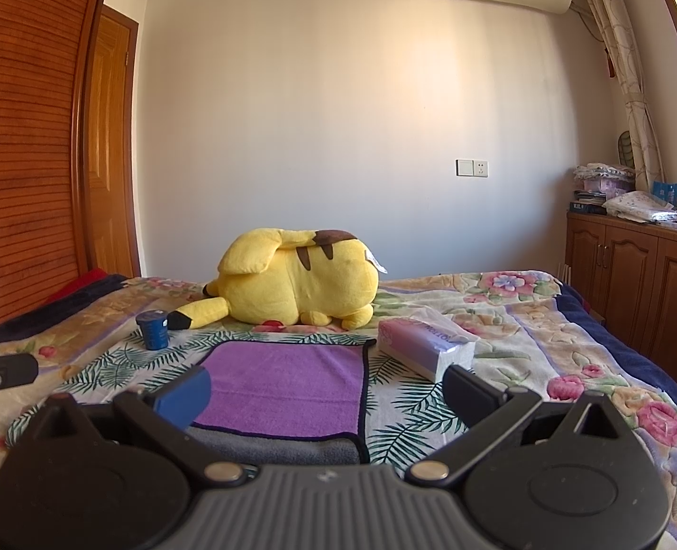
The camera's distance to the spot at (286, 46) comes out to 155 cm.
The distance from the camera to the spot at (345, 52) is 154 cm.
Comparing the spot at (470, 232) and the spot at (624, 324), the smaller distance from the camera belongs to the spot at (624, 324).
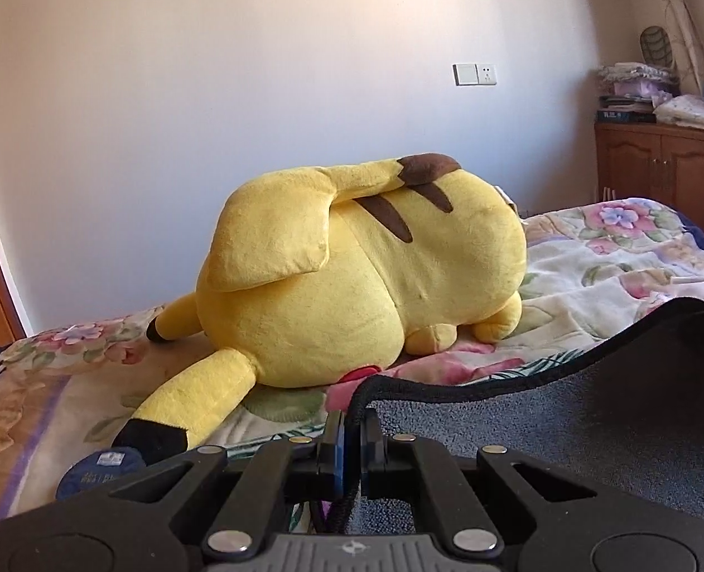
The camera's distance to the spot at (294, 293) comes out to 38 cm.
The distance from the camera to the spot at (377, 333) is 41 cm.
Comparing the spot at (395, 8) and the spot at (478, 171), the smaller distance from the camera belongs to the spot at (395, 8).
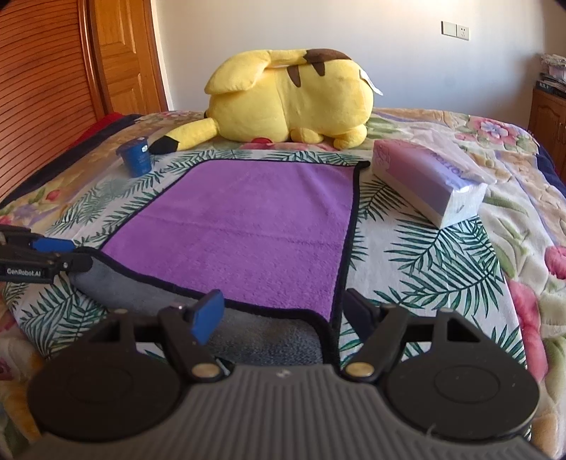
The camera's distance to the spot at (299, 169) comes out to 38 cm.
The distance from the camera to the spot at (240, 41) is 125 cm.
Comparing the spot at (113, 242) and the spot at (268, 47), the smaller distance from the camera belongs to the spot at (113, 242).
